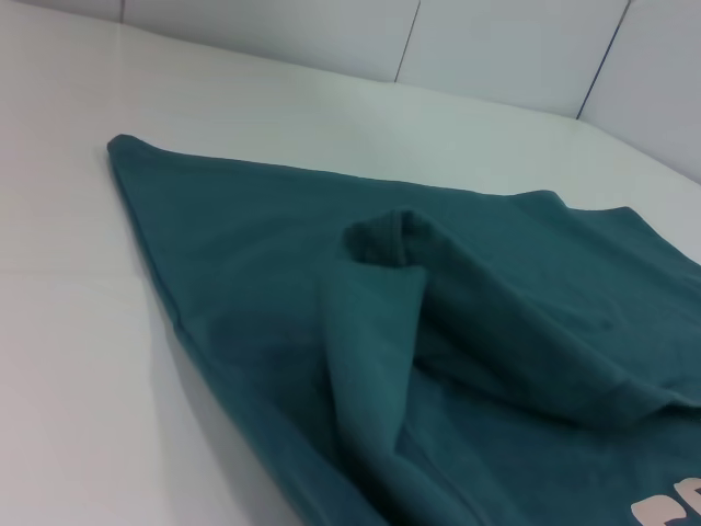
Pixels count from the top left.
Operator: Do you think point (53, 246) or point (524, 70) is closer to the camera?
Robot: Point (53, 246).
Operator: For this photo, is point (579, 52) or point (90, 338) closer to the camera?
Robot: Point (90, 338).
Operator: Quick one: depth of point (301, 295)?
Robot: 15.1 inches.
Operator: In three-dimensional space, how far apart are point (53, 246) and point (163, 373)?
Robot: 4.5 inches.
Operator: How much farther away does point (138, 216) sit than point (163, 373)?
Robot: 4.6 inches.
